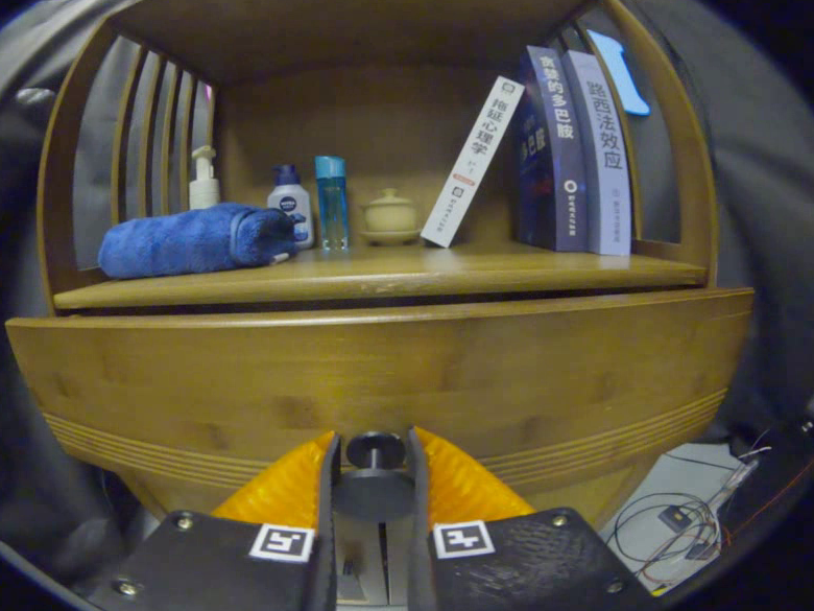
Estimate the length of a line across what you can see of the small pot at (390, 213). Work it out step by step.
Physical size ≈ 6.3 cm
Edges: (364, 211), (414, 208)
Apparent size = √((414 - 364)² + (211 - 208)²) = 50 px
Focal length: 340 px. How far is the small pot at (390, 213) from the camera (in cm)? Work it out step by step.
Depth = focal length × physical size / apparent size = 340 × 6.3 / 50 = 42.8 cm
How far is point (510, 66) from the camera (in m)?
0.414
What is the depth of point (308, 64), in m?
0.420
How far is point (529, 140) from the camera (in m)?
0.324
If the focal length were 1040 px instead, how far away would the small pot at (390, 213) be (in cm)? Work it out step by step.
Depth = focal length × physical size / apparent size = 1040 × 6.3 / 50 = 131.0 cm
